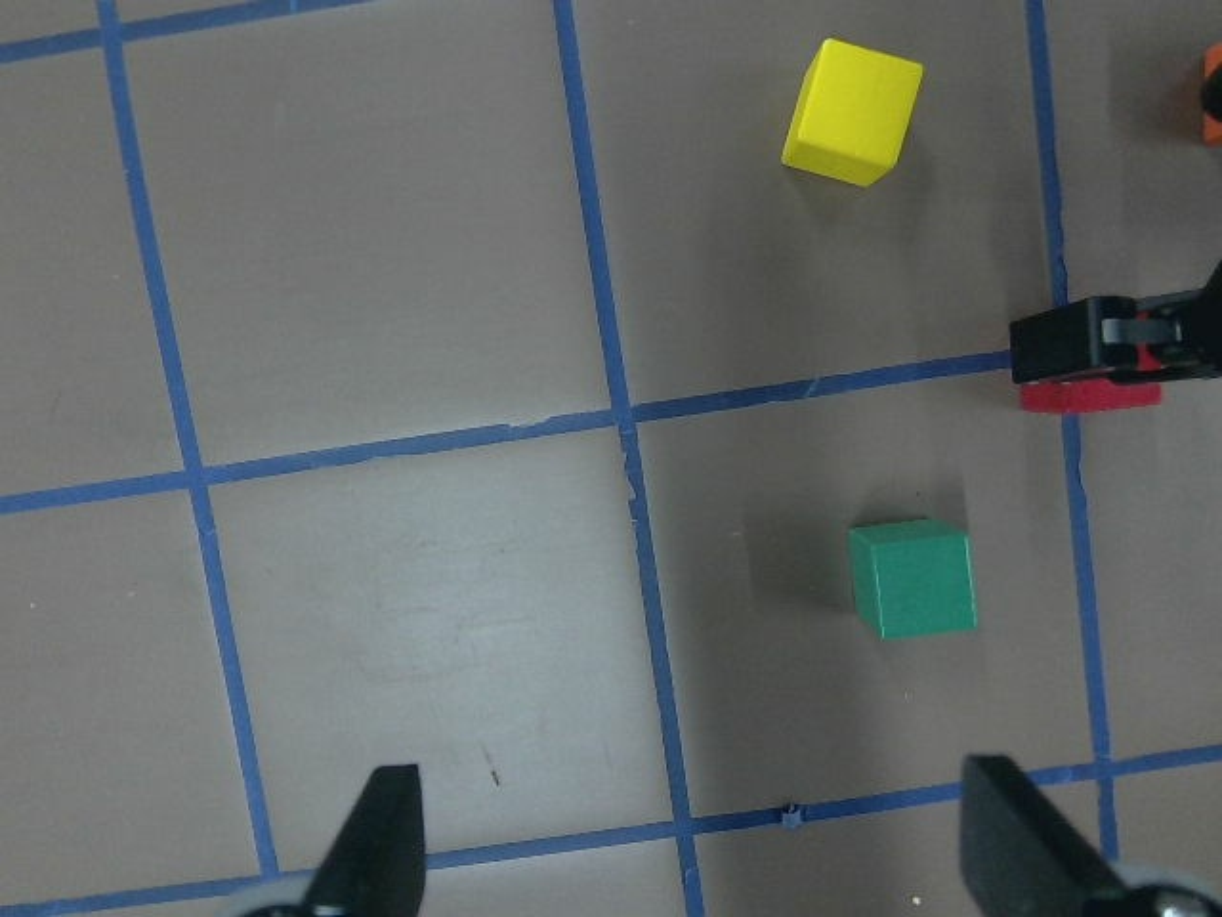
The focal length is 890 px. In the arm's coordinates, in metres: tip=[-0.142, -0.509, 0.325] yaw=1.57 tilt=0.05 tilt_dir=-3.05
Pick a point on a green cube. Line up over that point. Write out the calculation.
Green cube: pixel (913, 591)
Where the gripper would land: (647, 530)
Offset right in the picture ≈ 0.131 m
Offset up in the picture ≈ -0.027 m
Picture right, in the arm's axes = (cos(yaw), sin(yaw)) = (cos(1.57), sin(1.57)) = (0.001, 1.000)
Picture up, in the arm's axes = (-sin(yaw), cos(yaw)) = (-1.000, 0.001)
Move = offset right * picture right + offset up * picture up = 0.131 * (0.001, 1.000) + (-0.027) * (-1.000, 0.001) = (0.027, 0.131) m
Target = tip + move = (-0.142, -0.509) + (0.027, 0.131) = (-0.115, -0.378) m
Distance to move = sqrt(0.027^2 + 0.131^2) = 0.134 m
Lined up before moving (within 0.02 m)? 0.134 >= 0.02, so no
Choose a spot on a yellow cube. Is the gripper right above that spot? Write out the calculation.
Yellow cube: pixel (860, 90)
Where the gripper would land: (647, 530)
Offset right in the picture ≈ 0.104 m
Offset up in the picture ≈ 0.214 m
Picture right, in the arm's axes = (cos(yaw), sin(yaw)) = (cos(1.57), sin(1.57)) = (0.001, 1.000)
Picture up, in the arm's axes = (-sin(yaw), cos(yaw)) = (-1.000, 0.001)
Move = offset right * picture right + offset up * picture up = 0.104 * (0.001, 1.000) + 0.214 * (-1.000, 0.001) = (-0.214, 0.104) m
Target = tip + move = (-0.142, -0.509) + (-0.214, 0.104) = (-0.356, -0.405) m
Distance to move = sqrt((-0.214)^2 + 0.104^2) = 0.238 m
Lined up (within 0.02 m)? 0.238 >= 0.02, so no
